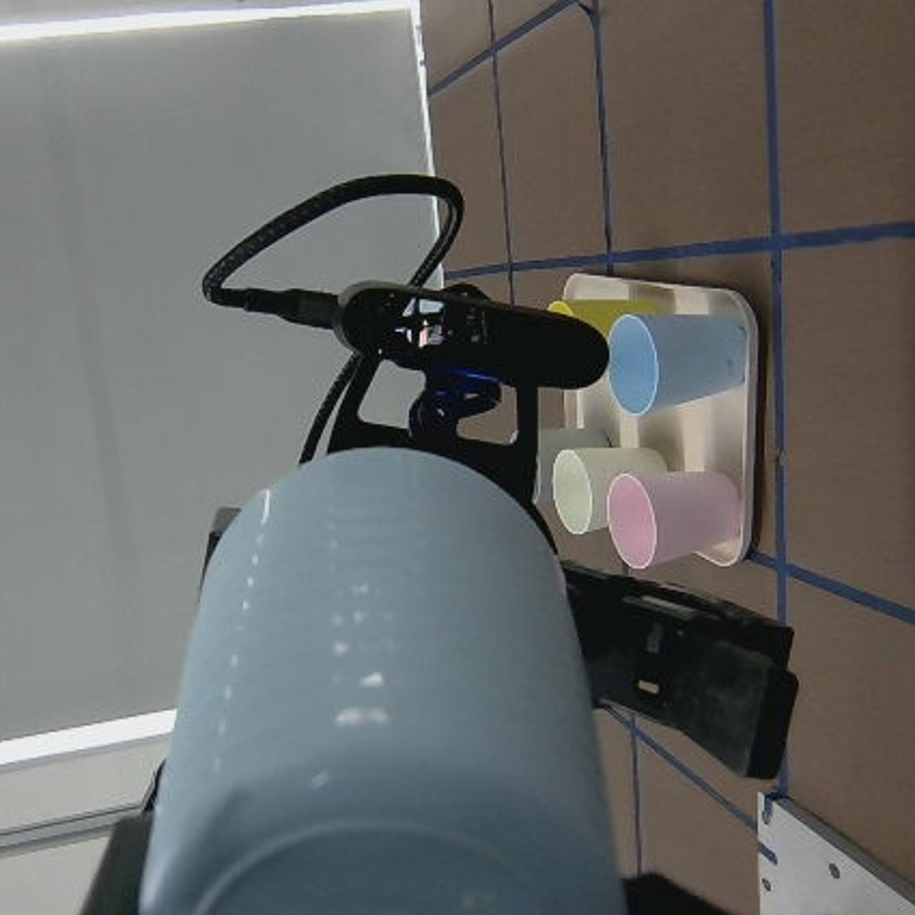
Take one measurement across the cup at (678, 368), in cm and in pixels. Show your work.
Actual size ≈ 6.3 cm
Edge pixels: (678, 315), (678, 401)
Apparent size = 401 - 315 = 86 px
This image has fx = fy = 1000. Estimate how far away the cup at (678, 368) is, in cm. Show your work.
Distance = focal length · actual size / apparent size = 1000 · 6.3 / 86 = 73.3 cm
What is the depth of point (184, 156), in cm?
218.2
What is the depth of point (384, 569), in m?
0.135
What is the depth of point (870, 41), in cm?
59.2
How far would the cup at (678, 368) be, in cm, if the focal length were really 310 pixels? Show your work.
Distance = focal length · actual size / apparent size = 310 · 6.3 / 86 = 22.7 cm
